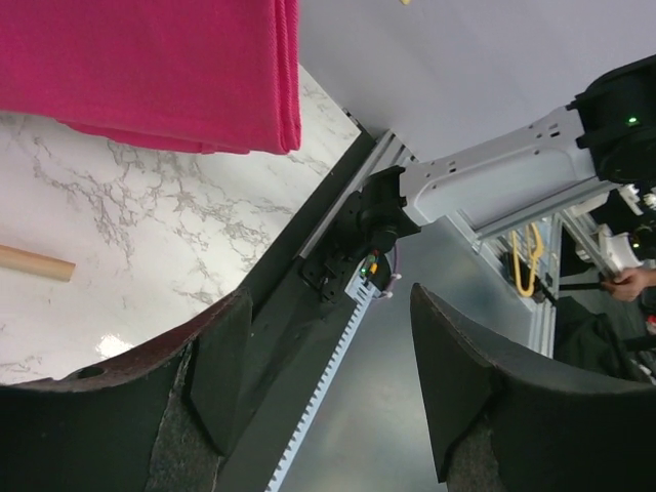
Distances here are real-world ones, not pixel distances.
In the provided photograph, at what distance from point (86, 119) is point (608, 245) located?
4.496 ft

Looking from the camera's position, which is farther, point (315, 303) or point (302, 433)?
point (315, 303)

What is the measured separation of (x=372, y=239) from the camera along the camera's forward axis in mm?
507

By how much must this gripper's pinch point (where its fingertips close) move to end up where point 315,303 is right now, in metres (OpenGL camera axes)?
(-0.023, -0.056, -0.384)

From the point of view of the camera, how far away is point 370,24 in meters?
0.673

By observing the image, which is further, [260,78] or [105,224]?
[105,224]

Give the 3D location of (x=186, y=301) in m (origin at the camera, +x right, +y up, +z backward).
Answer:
(-0.160, -0.059, -0.436)

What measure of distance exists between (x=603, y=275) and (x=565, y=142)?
109.5cm

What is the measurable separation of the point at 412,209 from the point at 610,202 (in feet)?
3.479

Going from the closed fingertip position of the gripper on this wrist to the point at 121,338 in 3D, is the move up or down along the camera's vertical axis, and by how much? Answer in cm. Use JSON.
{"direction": "down", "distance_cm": 7.0}

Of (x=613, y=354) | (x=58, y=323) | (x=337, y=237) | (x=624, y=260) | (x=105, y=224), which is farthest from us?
(x=624, y=260)

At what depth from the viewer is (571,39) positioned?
58.4 centimetres

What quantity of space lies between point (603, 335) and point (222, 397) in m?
1.235

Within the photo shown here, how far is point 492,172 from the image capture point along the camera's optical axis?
41.8 cm

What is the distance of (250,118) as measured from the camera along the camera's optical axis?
0.323 m

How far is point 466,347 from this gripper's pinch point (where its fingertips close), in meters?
0.068

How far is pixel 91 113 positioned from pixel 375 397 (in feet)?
1.503

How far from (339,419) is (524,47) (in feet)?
1.993

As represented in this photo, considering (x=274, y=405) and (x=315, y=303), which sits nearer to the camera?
(x=274, y=405)

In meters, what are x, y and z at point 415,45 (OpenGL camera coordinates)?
(0.138, 0.339, -0.671)

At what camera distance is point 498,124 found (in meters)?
0.712

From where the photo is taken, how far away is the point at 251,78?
0.965 feet

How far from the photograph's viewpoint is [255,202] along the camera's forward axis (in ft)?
1.771

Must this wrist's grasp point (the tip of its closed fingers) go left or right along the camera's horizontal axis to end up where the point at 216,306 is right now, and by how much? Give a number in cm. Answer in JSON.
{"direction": "left", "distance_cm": 3.4}

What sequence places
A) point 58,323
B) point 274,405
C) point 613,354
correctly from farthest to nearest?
point 613,354 > point 274,405 > point 58,323

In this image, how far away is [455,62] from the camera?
66.6 centimetres

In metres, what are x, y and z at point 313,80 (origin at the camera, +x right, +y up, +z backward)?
(-0.036, 0.296, -0.711)
